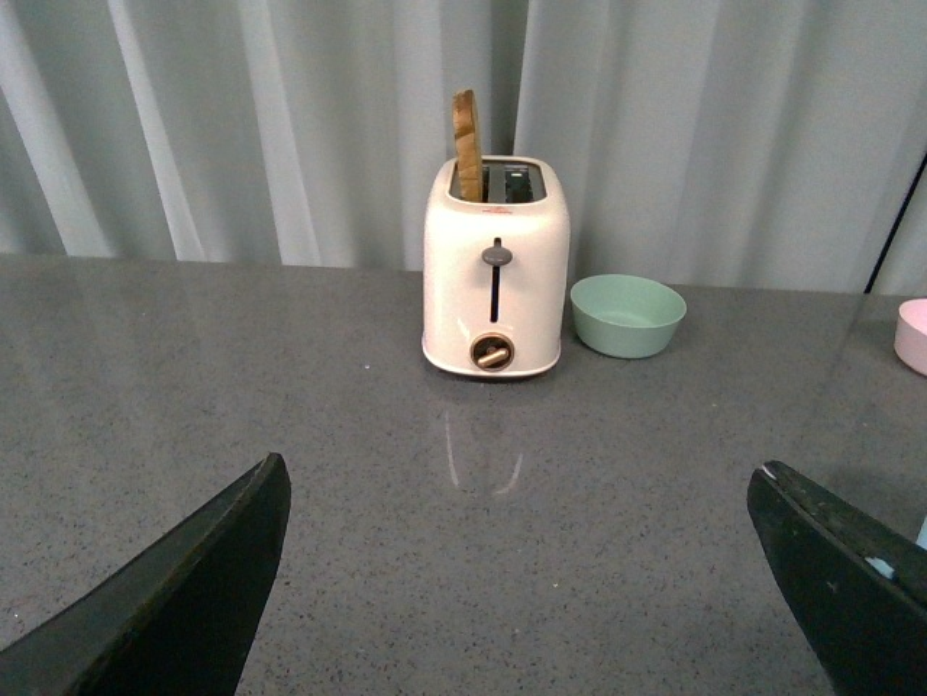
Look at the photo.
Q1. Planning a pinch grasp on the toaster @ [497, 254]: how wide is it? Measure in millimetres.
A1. About 124 millimetres across.

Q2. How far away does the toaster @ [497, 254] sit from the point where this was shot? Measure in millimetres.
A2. About 459 millimetres.

